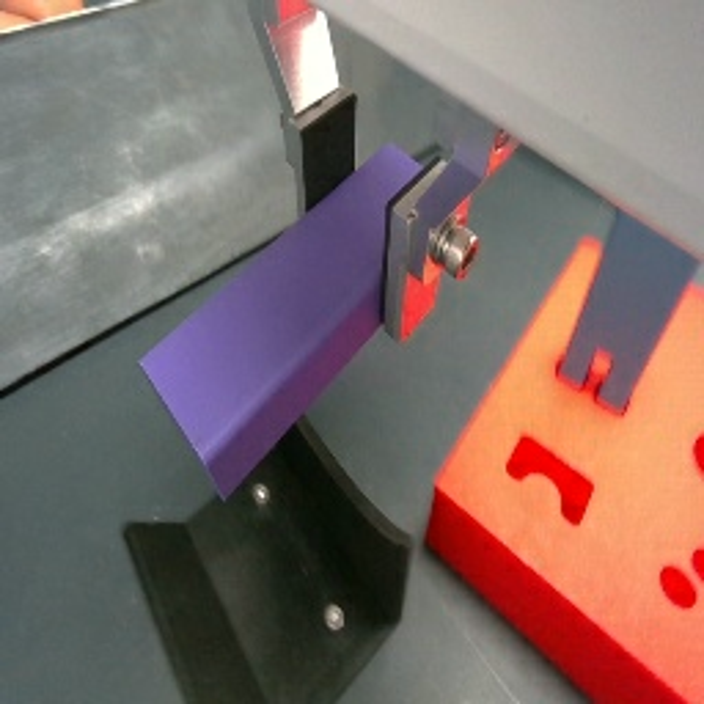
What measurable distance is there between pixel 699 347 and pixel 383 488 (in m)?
0.225

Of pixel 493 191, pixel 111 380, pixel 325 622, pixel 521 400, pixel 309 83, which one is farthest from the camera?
pixel 493 191

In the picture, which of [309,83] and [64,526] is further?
[64,526]

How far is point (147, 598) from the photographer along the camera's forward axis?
8.55 inches

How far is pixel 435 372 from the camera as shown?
346mm

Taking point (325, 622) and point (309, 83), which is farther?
point (325, 622)

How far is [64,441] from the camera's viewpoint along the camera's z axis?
1.035 ft

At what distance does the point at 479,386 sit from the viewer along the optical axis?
0.337 metres

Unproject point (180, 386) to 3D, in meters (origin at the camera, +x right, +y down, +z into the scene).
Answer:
(-0.047, 0.008, 0.124)

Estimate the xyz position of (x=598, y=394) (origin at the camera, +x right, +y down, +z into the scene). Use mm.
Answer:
(157, 20, 262)

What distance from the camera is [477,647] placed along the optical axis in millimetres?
236

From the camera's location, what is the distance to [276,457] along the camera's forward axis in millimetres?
296

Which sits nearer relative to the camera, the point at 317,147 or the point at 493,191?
the point at 317,147

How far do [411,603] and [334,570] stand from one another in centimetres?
4.7

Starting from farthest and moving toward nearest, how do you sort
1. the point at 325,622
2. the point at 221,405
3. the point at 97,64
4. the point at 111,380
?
1. the point at 97,64
2. the point at 111,380
3. the point at 325,622
4. the point at 221,405

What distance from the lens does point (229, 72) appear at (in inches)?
17.26

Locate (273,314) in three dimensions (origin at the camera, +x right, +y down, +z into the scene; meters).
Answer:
(-0.022, -0.009, 0.136)

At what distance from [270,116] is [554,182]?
331mm

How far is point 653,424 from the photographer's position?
9.97 inches

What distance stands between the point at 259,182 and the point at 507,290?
25.7 cm

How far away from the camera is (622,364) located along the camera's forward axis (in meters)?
0.243

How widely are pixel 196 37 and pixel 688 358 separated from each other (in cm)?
47.1

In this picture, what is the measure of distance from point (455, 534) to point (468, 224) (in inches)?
11.51
